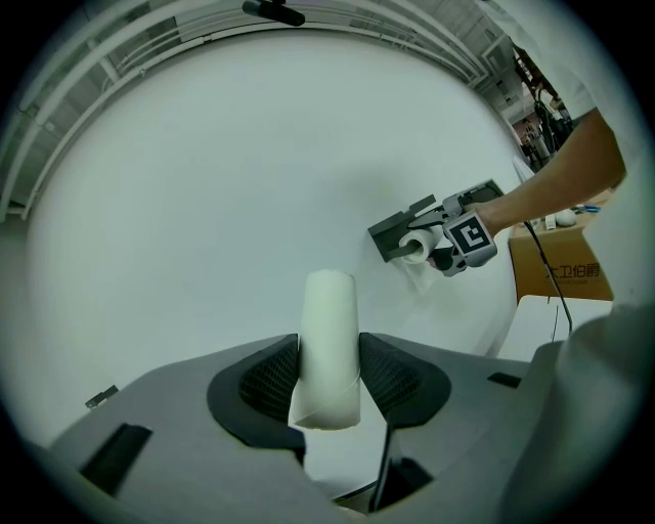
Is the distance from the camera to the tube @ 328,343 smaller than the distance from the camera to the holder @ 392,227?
Yes.
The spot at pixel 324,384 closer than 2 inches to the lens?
No.
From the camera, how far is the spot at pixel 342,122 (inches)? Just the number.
15.2
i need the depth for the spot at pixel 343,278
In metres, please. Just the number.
0.112
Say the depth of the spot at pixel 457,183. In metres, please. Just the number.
0.497
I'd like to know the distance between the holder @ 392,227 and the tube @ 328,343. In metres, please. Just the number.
0.338
